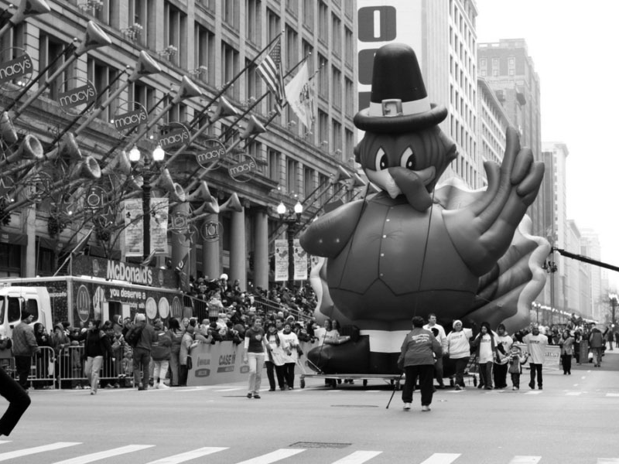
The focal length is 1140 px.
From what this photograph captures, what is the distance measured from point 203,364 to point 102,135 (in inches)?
628

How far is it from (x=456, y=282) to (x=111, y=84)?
1390cm

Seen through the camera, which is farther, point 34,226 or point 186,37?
point 186,37

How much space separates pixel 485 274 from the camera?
27777 millimetres

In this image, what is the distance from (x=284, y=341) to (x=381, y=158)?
15.2ft

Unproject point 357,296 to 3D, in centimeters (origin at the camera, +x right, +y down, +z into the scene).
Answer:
(106, 142, 2491)

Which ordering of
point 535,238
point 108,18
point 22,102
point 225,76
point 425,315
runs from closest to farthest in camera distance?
point 425,315
point 535,238
point 22,102
point 108,18
point 225,76

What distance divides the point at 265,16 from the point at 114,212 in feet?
88.7

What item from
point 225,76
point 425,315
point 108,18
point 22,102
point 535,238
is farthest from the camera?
point 225,76

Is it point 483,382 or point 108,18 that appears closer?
point 483,382

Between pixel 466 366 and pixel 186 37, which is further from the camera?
pixel 186 37

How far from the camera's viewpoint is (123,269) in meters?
30.4

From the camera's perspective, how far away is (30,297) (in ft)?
86.8

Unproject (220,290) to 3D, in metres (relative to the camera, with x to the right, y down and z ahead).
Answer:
(-3.21, 2.10, 40.87)

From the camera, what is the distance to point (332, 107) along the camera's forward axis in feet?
241

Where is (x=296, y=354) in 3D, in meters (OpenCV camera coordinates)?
(-0.29, 2.76, 25.61)

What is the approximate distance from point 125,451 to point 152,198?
2641cm

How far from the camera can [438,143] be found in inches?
1005

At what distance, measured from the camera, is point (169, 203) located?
39.4 metres

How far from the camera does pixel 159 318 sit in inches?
1257

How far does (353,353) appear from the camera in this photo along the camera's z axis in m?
25.2

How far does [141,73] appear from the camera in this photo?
3383 cm

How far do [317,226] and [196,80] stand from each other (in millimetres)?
26517
